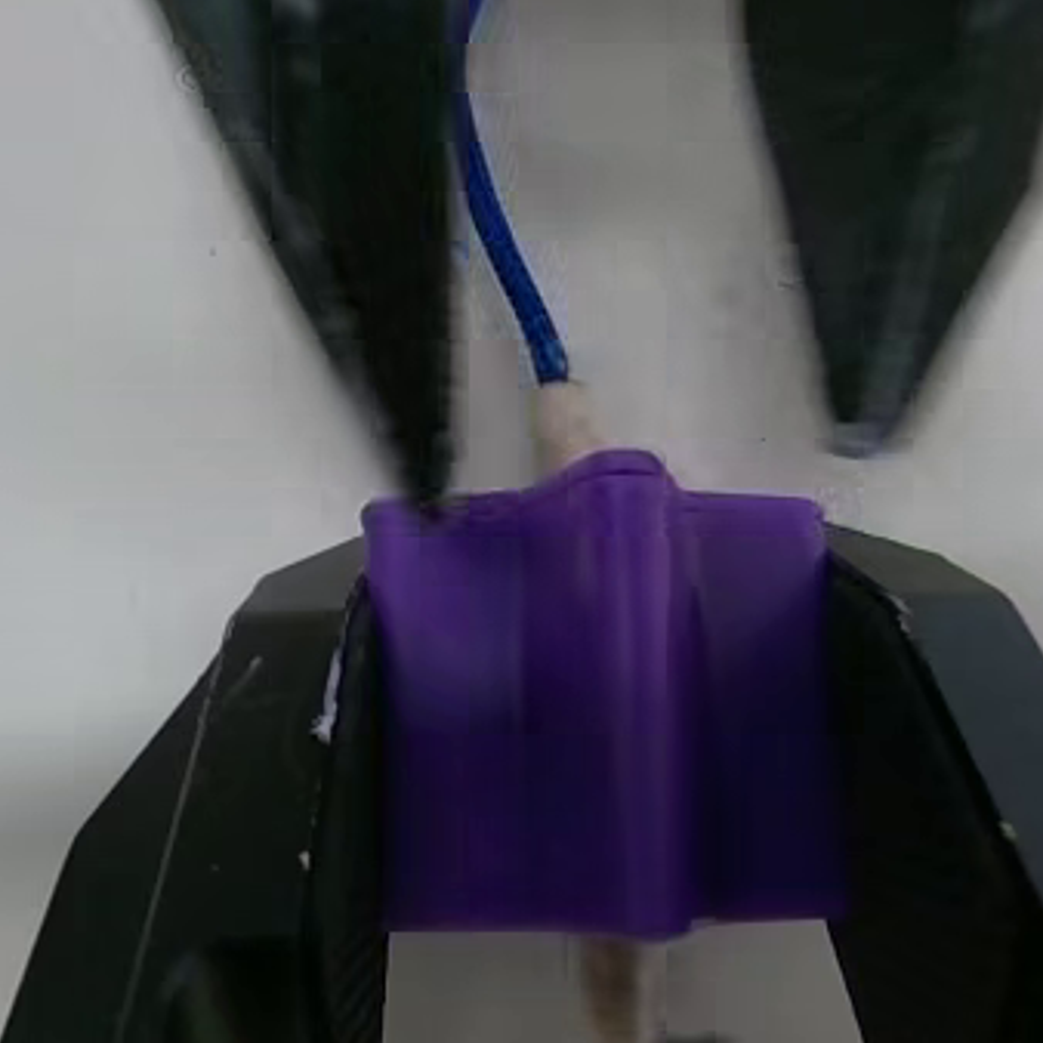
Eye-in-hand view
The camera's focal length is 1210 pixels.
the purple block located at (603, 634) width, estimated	2.9 centimetres
